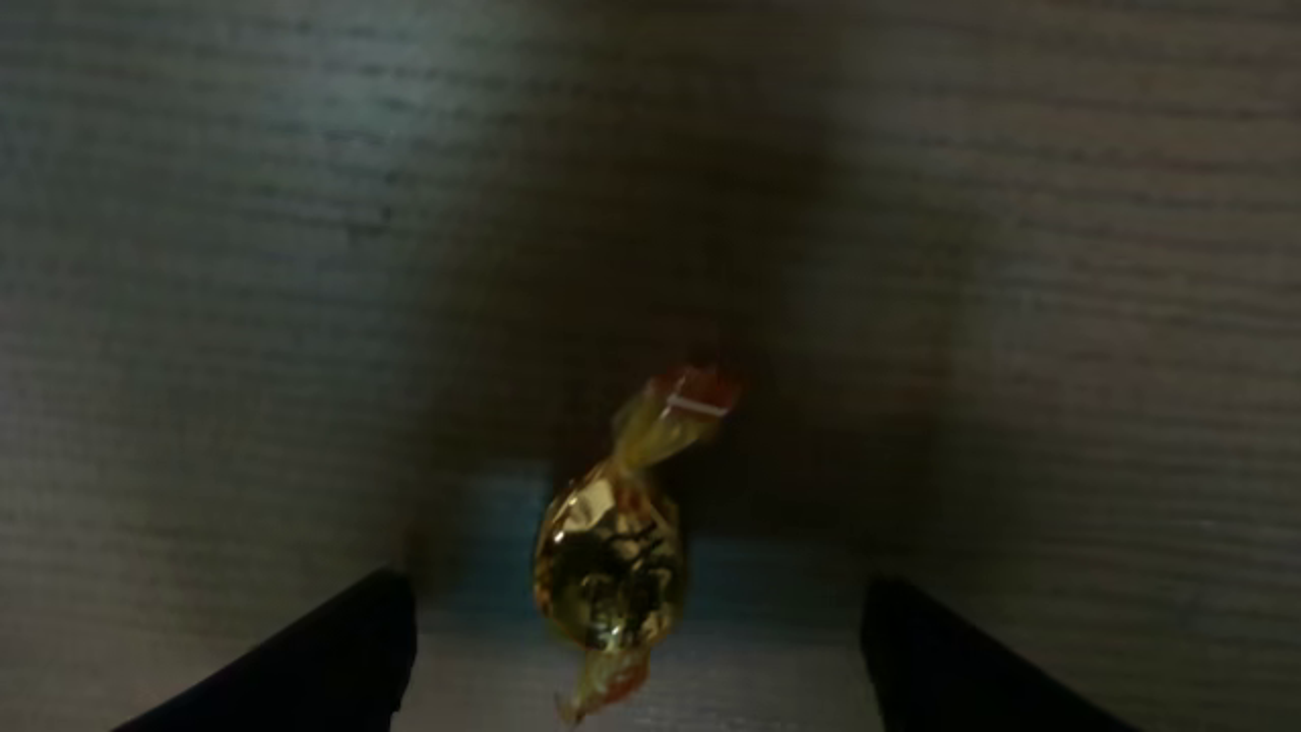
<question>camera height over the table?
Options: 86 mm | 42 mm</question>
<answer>86 mm</answer>
